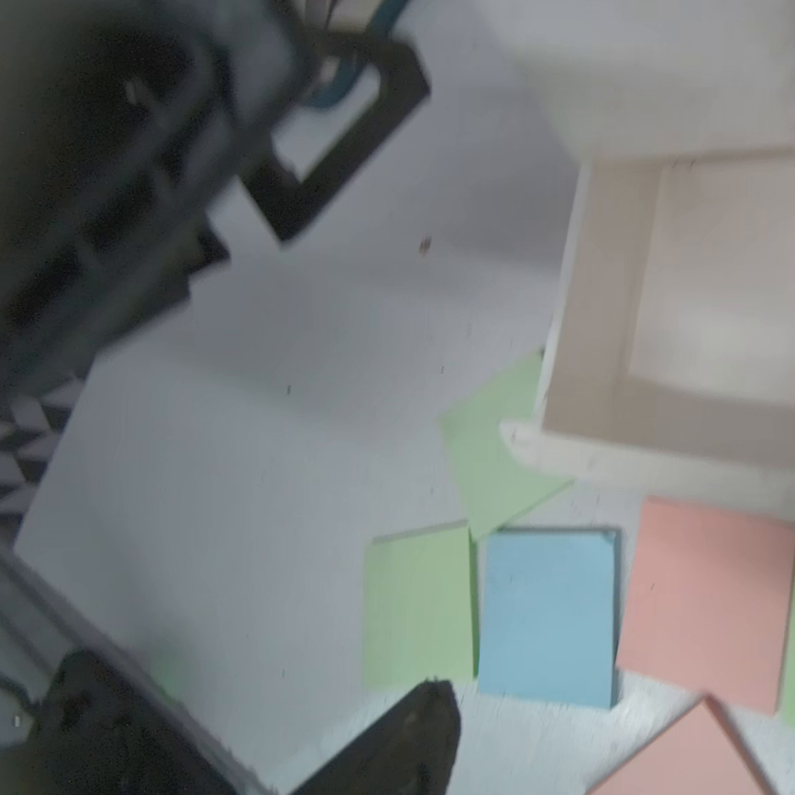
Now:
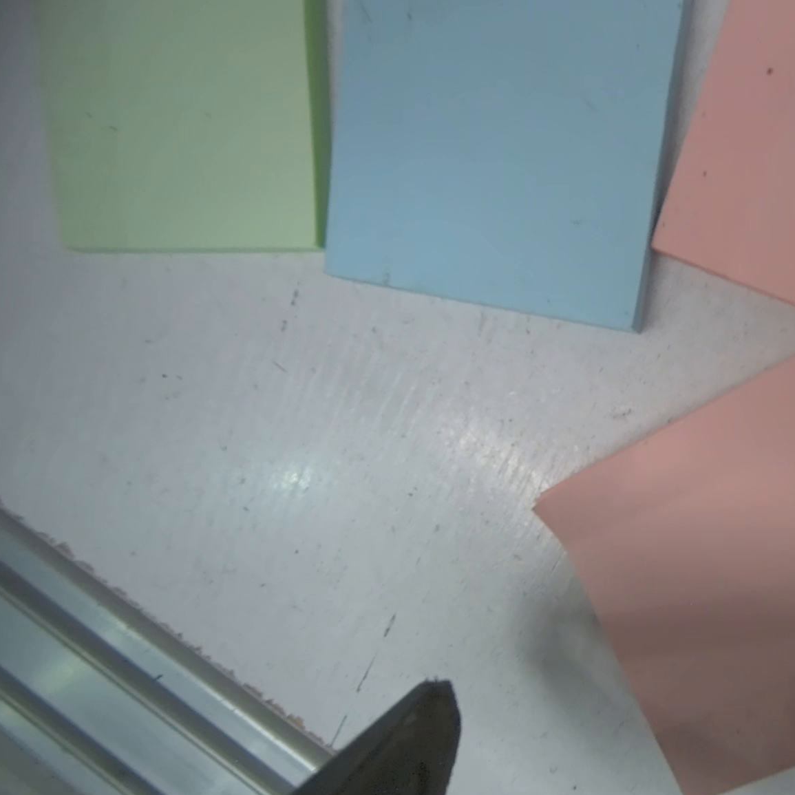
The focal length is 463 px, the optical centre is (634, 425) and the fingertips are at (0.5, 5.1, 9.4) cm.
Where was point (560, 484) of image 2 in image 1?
out of view
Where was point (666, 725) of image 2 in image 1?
out of view
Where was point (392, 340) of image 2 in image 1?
[506, 720]
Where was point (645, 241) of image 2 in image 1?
[611, 665]
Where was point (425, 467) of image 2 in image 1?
[523, 786]
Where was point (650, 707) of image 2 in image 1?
out of view
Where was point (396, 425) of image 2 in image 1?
[509, 764]
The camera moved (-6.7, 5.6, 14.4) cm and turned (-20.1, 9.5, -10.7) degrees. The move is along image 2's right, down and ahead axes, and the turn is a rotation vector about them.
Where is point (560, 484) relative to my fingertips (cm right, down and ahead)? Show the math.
In image 1: out of view, so can't triangulate
Estimated depth ≈ 10.9 cm
Right of the camera = (x - centre x) × depth / focal length = (560 - 634) × 10.9 / 463 = -1.7 cm
Down from the camera = (y - centre y) × depth / focal length = (484 - 425) × 10.9 / 463 = 1.4 cm
From the fingertips = (right, down, depth) - fingertips = (-1.7, 1.4, 10.9) - (0.5, 5.1, 9.4) = (-2.2, -3.7, 1.5) cm
Would the fingertips close on that exact spot? no
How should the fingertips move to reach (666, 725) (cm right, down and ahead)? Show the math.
In image 1: out of view, so can't triangulate
Estimated depth ≈ 10.9 cm
Right of the camera ≈ 0.7 cm
Down from the camera ≈ 6.6 cm
From the fingertips = (right, down, depth) - fingertips = (0.7, 6.6, 10.9) - (0.5, 5.1, 9.4) = (0.2, 1.5, 1.5) cm
Would the fingertips close on that exact spot? no
